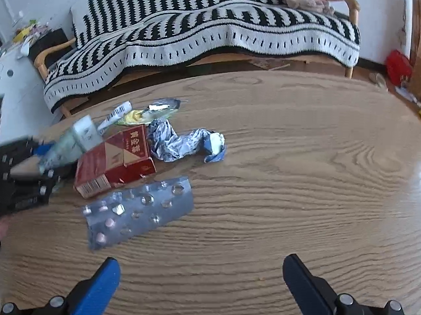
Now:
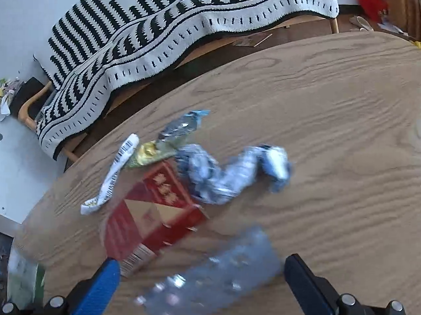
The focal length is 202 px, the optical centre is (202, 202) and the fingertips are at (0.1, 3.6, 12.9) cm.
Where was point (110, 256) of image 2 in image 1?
[79, 177]
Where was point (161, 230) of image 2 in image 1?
[121, 169]
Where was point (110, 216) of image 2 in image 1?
[90, 150]
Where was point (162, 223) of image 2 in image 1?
[123, 163]
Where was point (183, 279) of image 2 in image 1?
[123, 209]
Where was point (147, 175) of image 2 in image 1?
[127, 129]
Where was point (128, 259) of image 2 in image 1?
[90, 183]
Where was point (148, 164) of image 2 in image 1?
[133, 124]
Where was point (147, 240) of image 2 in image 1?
[108, 172]
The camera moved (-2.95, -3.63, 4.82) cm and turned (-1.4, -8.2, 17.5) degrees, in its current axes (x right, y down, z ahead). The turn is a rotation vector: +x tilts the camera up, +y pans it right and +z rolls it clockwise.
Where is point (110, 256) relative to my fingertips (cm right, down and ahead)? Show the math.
Match in image 1: (79, 177)
Lens distortion: too large to triangulate
Depth by eye ≈ 15.0 cm
Right of the camera ≈ -7.6 cm
Down from the camera ≈ 4.4 cm
Offset = (right, down, depth) - fingertips = (-7.6, 4.4, 15.0) - (0.1, 3.6, 12.9) = (-7.7, 0.8, 2.1) cm
Would the fingertips close on that exact spot? no
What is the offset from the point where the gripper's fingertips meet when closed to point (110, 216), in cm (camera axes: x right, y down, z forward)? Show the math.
Match in image 1: (90, 150)
Lens distortion: too large to triangulate
Depth by eye ≈ 16.7 cm
Right of the camera ≈ -8.2 cm
Down from the camera ≈ 1.2 cm
Offset = (right, down, depth) - fingertips = (-8.2, 1.2, 16.7) - (0.1, 3.6, 12.9) = (-8.3, -2.4, 3.8) cm
Would the fingertips close on that exact spot? no
